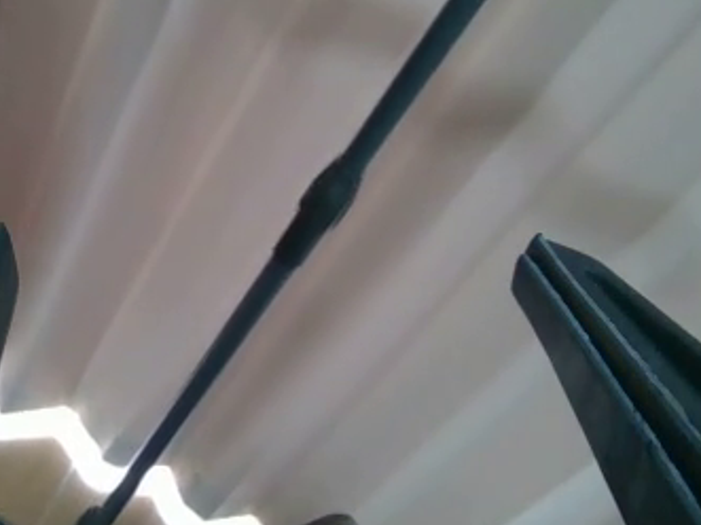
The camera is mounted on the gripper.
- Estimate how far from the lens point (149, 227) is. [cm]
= 88.9
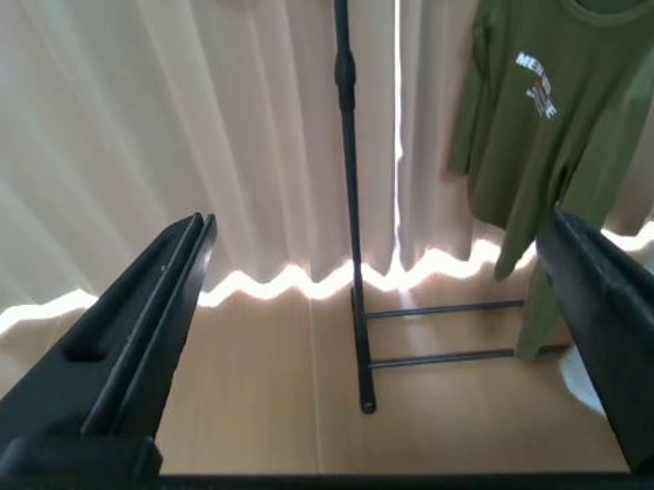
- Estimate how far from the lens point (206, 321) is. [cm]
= 134.8
